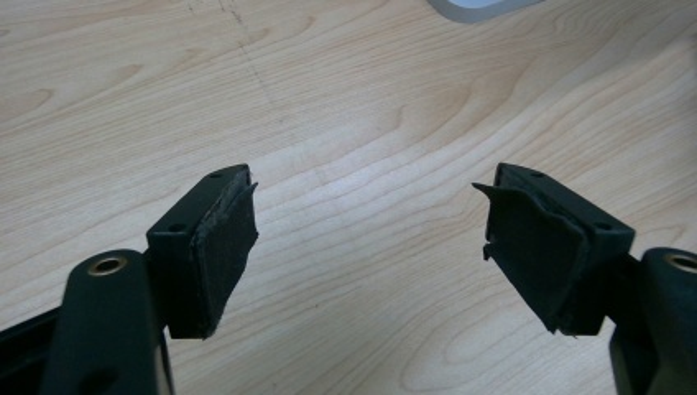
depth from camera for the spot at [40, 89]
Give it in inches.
Approx. 8.1 inches.
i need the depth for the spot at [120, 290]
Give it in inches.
Approx. 2.5 inches.
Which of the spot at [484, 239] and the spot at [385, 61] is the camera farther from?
The spot at [385, 61].
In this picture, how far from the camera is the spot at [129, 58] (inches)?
Approx. 8.7 inches.
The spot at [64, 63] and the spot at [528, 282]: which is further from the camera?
The spot at [64, 63].
